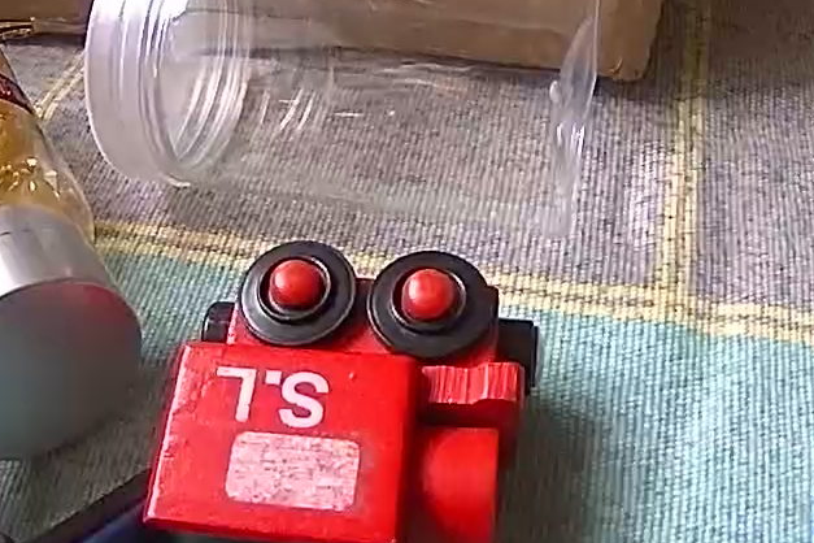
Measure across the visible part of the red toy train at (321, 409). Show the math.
Physical span ~ 5.0 cm
Endpoints: (174, 377), (511, 452)
Span in the image = sqrt((511 - 174)**2 + (452 - 377)**2) = 345 px
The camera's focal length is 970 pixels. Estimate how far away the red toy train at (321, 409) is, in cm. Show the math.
Distance = focal length * physical span / span in the image = 970 * 5.0 / 345 = 14.1 cm
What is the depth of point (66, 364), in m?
0.139
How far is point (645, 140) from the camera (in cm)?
20.5
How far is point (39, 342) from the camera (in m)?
0.133
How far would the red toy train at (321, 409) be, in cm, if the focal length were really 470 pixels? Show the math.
Distance = focal length * physical span / span in the image = 470 * 5.0 / 345 = 6.8 cm
